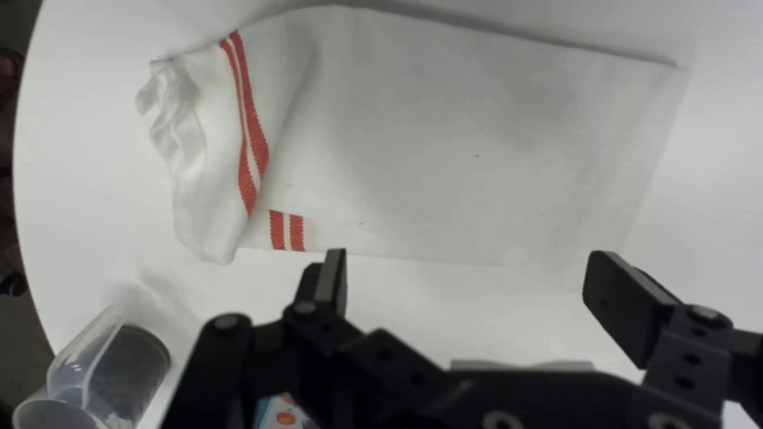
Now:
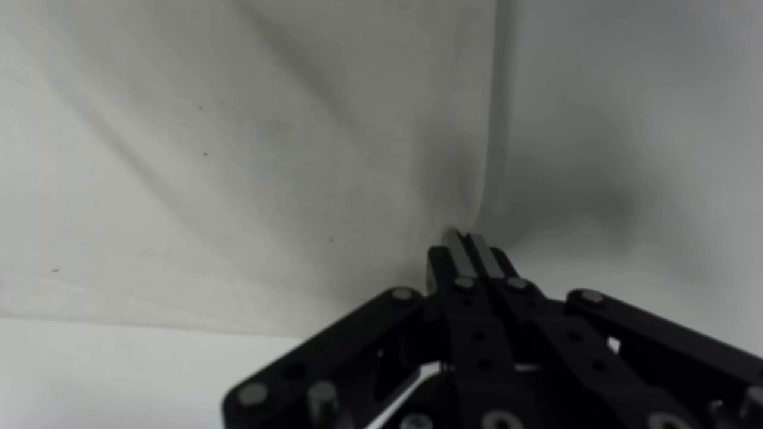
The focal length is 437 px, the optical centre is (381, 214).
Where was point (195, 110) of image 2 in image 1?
[477, 133]
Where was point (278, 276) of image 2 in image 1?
[502, 232]
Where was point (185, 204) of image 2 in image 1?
[454, 188]
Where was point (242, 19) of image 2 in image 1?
[522, 83]
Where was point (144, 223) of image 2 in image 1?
[424, 197]
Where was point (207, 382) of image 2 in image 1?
[436, 295]
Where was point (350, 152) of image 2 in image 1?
[568, 162]
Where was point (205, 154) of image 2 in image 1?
[476, 159]
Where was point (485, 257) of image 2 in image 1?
on the gripper
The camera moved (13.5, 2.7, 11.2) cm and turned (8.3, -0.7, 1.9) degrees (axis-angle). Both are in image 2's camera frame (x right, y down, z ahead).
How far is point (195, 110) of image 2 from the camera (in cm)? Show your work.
Same point in image 1: (477, 133)
Lens distortion: small
Corrected for the turn = (477, 133) rotated by (-8.3, 0.7, -1.9) degrees = (479, 194)
Disparity in x = 479 - 195 = 284 px
Pixels from centre = 479 - 381 = 98 px
Depth = (focal length * move right - pixels from centre * move ahead) / disparity = (437 * 13.5 - 98 * 11.2) / 284 = (5899.5 - 1097.6) / 284 = 4801.9 / 284 = 16.9 cm
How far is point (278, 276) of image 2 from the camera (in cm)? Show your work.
Same point in image 1: (502, 232)
Lens distortion: small
Corrected for the turn = (502, 232) rotated by (-8.3, 0.7, -1.9) degrees = (511, 292)
Disparity in x = 511 - 278 = 233 px
Pixels from centre = 511 - 381 = 130 px
Depth = (focal length * move right - pixels from centre * move ahead) / disparity = (437 * 13.5 - 130 * 11.2) / 233 = (5899.5 - 1456) / 233 = 4443.5 / 233 = 19.1 cm
